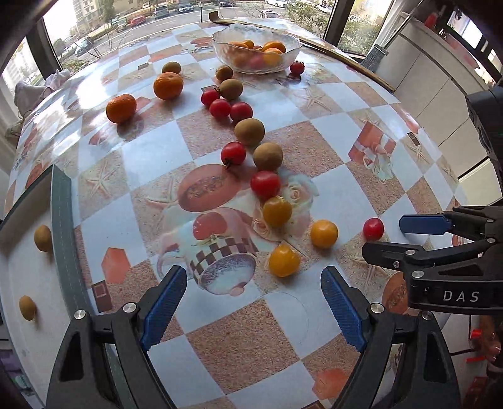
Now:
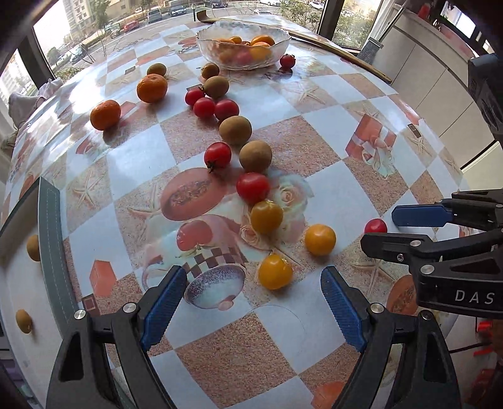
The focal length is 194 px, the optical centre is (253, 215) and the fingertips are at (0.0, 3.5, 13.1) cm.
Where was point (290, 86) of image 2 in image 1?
[298, 92]
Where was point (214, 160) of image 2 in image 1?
[231, 158]
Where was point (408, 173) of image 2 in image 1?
[406, 179]
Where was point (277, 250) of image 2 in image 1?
[285, 242]
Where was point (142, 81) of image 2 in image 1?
[159, 78]
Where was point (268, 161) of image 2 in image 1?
[280, 162]
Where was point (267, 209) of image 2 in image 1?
[279, 205]
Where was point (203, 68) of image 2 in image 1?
[217, 70]
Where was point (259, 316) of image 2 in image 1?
[267, 302]
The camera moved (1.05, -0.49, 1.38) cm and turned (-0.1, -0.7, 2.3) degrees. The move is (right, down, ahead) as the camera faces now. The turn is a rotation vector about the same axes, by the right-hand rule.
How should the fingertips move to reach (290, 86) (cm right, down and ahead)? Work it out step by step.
Same point in image 1: (298, 92)
Lens distortion: too large to triangulate
Depth: about 19.6 cm
Right of the camera: about 4.5 cm
Down from the camera: about -15.7 cm
Offset = (right, down, depth) - fingertips = (4.5, -15.7, 19.6) - (0.0, 3.5, 13.1) = (4.5, -19.2, 6.5) cm
Between the fingers? no
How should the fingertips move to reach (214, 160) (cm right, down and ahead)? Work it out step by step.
Same point in image 1: (231, 158)
Lens distortion: small
With the camera's turn undone = (231, 158) rotated by (0.1, 0.7, -2.3) degrees = (231, 159)
Disparity in x = 231 - 214 = 17 px
Pixels from centre = 231 - 253 = -22 px
Depth = (focal length * move right - pixels from centre * move ahead) / disparity = (194 * 1.05 - (-22) * 1.38) / 17 = (203.7 - (-30.36)) / 17 = 234.06 / 17 = 13.8 cm
Right of the camera: about -2.9 cm
Down from the camera: about -4.0 cm
Offset = (right, down, depth) - fingertips = (-2.9, -4.0, 13.8) - (0.0, 3.5, 13.1) = (-2.9, -7.5, 0.7) cm
Between the fingers? no
